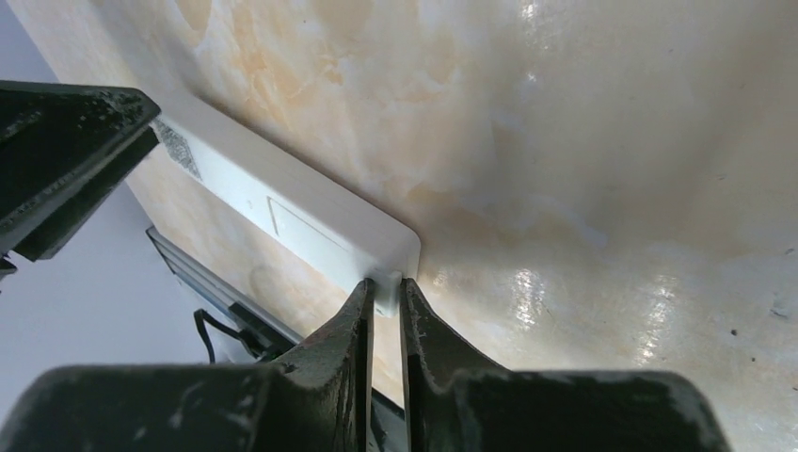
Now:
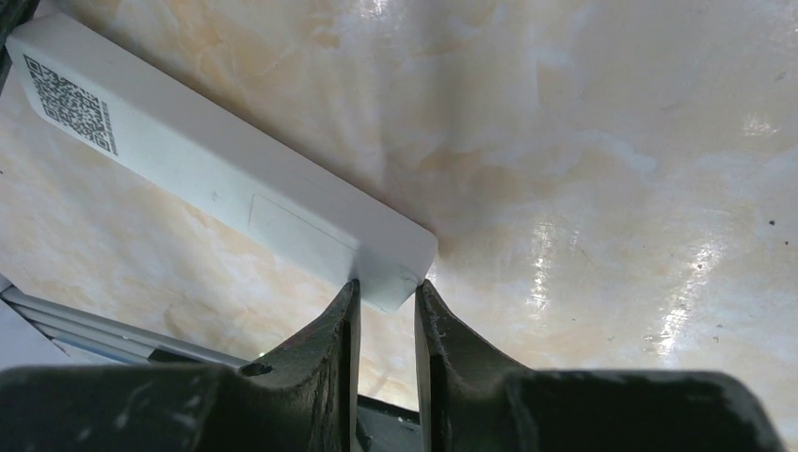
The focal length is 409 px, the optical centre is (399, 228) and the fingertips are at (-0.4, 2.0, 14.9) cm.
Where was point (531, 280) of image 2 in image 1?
[505, 326]
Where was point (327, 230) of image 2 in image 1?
[329, 235]
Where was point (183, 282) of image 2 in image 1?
[251, 252]
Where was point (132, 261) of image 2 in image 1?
[219, 226]
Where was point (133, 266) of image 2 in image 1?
[220, 230]
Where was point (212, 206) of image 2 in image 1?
[248, 211]
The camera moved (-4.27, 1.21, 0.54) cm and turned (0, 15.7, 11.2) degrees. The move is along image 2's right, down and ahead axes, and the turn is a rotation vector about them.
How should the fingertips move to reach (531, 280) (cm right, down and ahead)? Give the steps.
In image 1: (505, 326)
Lens distortion: small
With the camera's turn undone = (505, 326) rotated by (0, -15.7, -11.2) degrees = (408, 311)
Parallax in x = 408 - 531 = -123 px
Pixels from centre = 408 - 399 = 9 px
Depth = (focal length * move right - pixels from centre * move ahead) / parallax = (409 * (-4.27) - 9 * 0.54) / (-123) = (-1746.43 - 4.86) / (-123) = -1751.29 / (-123) = 14.2 cm
Right of the camera = (x - centre x) * depth / focal length = (531 - 399) * 14.2 / 409 = 4.6 cm
Down from the camera = (y - centre y) * depth / focal length = (280 - 228) * 14.2 / 409 = 1.8 cm
From the fingertips = (right, down, depth) - fingertips = (4.6, 1.8, 14.2) - (-0.4, 2.0, 14.9) = (5.0, -0.2, -0.7) cm
If I closed now, would that point be between the fingertips? maybe
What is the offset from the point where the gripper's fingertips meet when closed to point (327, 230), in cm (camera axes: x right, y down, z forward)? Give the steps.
In image 1: (329, 235)
Lens distortion: small
With the camera's turn undone = (329, 235) rotated by (0, -15.7, -11.2) degrees = (209, 262)
Parallax in x = 209 - 327 = -118 px
Pixels from centre = 209 - 399 = -190 px
Depth = (focal length * move right - pixels from centre * move ahead) / parallax = (409 * (-4.27) - (-190) * 0.54) / (-118) = (-1746.43 - (-102.6)) / (-118) = -1643.83 / (-118) = 13.9 cm
Right of the camera = (x - centre x) * depth / focal length = (327 - 399) * 13.9 / 409 = -2.4 cm
Down from the camera = (y - centre y) * depth / focal length = (230 - 228) * 13.9 / 409 = 0.1 cm
From the fingertips = (right, down, depth) - fingertips = (-2.4, 0.1, 13.9) - (-0.4, 2.0, 14.9) = (-2.0, -1.9, -1.0) cm
If I closed now, would that point be between the fingertips? no
